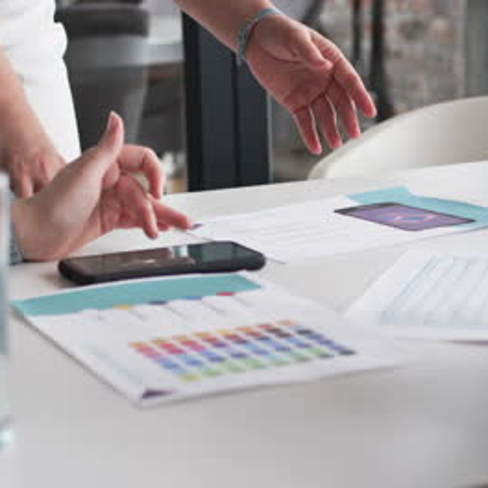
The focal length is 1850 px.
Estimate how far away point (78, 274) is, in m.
1.38
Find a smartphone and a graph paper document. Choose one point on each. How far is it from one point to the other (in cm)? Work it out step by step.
Smartphone: pixel (161, 263), depth ≈ 140.3 cm
Graph paper document: pixel (200, 337), depth ≈ 120.8 cm
Difference in the image plane ≈ 5.9 cm
Depth difference = 140.3 - 120.8 = 19.5 cm
Total distance = √(difference in the image plane² + depth difference²) = √(5.9² + 19.5²) = 20.4 cm
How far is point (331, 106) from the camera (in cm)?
175.3
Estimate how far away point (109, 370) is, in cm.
115.9
